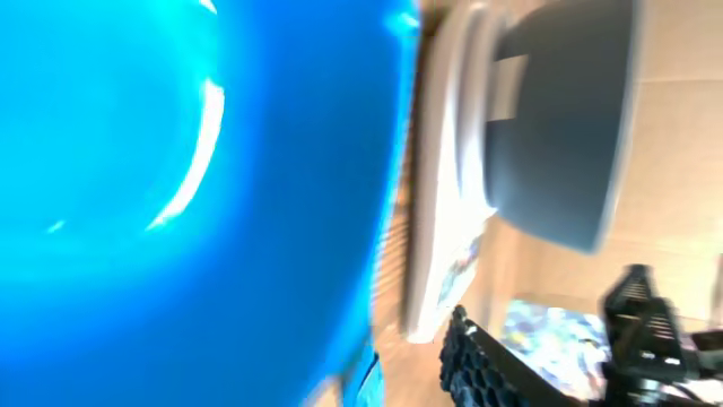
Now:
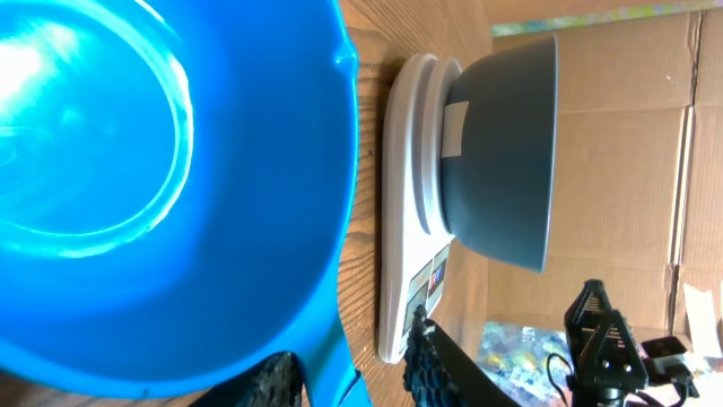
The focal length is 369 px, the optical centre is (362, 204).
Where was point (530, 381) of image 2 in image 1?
[554, 362]
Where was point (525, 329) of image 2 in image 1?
[552, 310]
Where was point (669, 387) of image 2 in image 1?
[714, 383]
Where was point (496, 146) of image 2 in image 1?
[555, 107]
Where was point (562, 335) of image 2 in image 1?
[594, 319]
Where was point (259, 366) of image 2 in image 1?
on the gripper
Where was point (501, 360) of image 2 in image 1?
[524, 339]
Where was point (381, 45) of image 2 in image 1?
out of view
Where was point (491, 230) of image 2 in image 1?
[540, 205]
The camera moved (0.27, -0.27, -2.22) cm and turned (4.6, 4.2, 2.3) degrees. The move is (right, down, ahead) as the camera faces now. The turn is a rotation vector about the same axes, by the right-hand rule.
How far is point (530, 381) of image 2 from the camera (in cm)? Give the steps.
Match in image 1: (554, 362)
Lens distortion: small
Without the rotation = (554, 362) rotated by (-4.6, -4.2, -2.3) degrees = (534, 384)
Parallax in x = 534 - 530 = 4 px, too small to triangulate
Depth ~ 107.0 cm
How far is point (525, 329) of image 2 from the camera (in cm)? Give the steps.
Match in image 1: (552, 310)
Lens distortion: small
Without the rotation = (552, 310) rotated by (-4.6, -4.2, -2.3) degrees = (528, 331)
Parallax in x = 528 - 525 = 3 px, too small to triangulate
Depth ~ 105.6 cm
